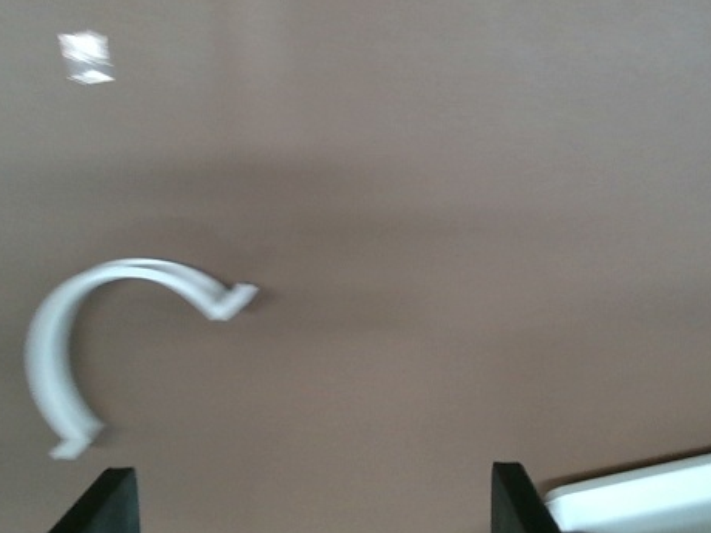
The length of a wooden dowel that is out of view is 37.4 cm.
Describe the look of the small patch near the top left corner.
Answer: Shiny, silvery and crinkled
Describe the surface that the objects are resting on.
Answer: It is a plain, smooth brown surface with soft shadows and faint reflections.
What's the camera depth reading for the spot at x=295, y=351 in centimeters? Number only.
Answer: 45.1
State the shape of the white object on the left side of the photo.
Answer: An open C-shaped curve with flared ends
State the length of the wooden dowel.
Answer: 37.4 cm
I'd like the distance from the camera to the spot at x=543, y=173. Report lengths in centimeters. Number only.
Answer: 40.6
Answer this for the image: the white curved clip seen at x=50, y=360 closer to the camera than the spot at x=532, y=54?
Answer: no
